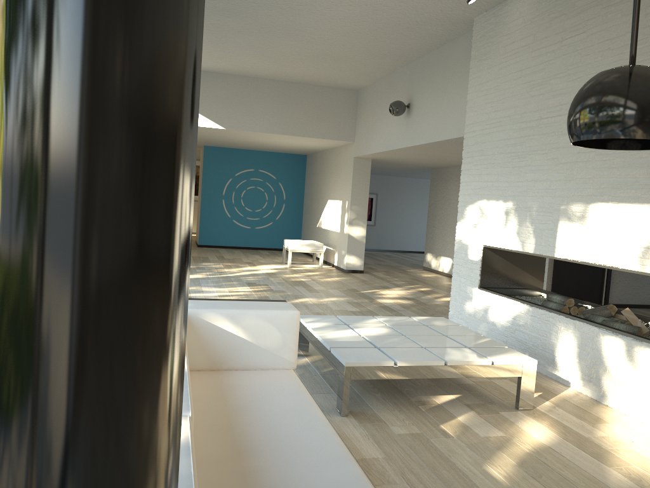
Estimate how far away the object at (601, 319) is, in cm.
399.4
